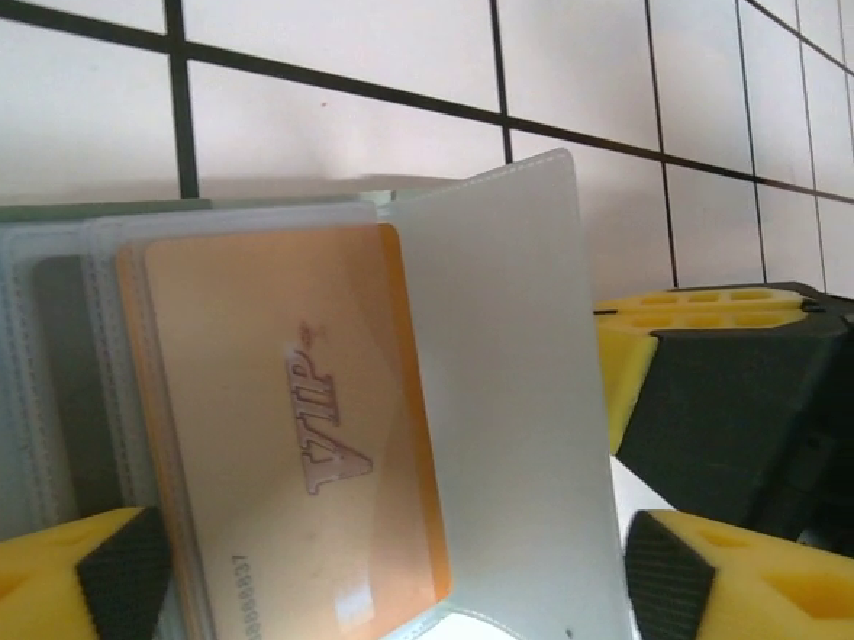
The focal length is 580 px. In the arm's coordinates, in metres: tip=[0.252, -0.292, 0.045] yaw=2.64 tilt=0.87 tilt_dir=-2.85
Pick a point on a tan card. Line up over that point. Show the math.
Tan card: pixel (284, 330)
Where the gripper would land: (308, 509)
Offset right in the image: about -0.006 m
Offset up in the image: about 0.036 m
Image right, in the arm's axes = (cos(yaw), sin(yaw)) = (cos(2.64), sin(2.64)) = (-0.877, 0.481)
Image up, in the arm's axes = (-sin(yaw), cos(yaw)) = (-0.481, -0.877)
Move = offset right * image right + offset up * image up = -0.006 * (-0.877, 0.481) + 0.036 * (-0.481, -0.877) = (-0.012, -0.034) m
Target = tip + move = (0.252, -0.292) + (-0.012, -0.034) = (0.240, -0.326) m
Length of the move = sqrt((-0.012)^2 + (-0.034)^2) = 0.036 m
Lined up already (within 0.02 m)? 0.036 >= 0.02, so no
